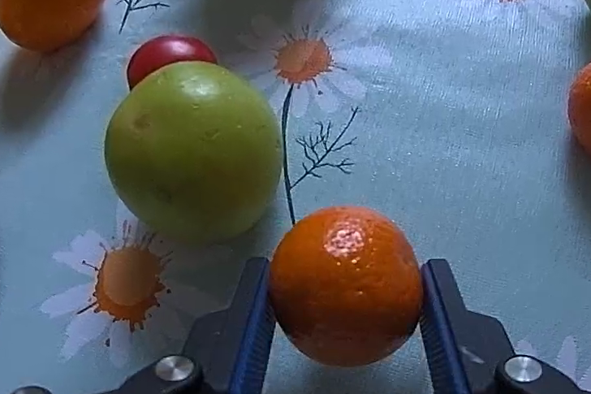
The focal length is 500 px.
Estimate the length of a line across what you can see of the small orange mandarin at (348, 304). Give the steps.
Physical size ≈ 3.7 cm
Edge pixels: (332, 207), (359, 366)
Size in the image = sqrt((359 - 332)^2 + (366 - 207)^2) = 161 px
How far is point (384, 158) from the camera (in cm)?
16.5
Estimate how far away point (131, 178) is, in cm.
12.5
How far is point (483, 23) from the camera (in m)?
0.19
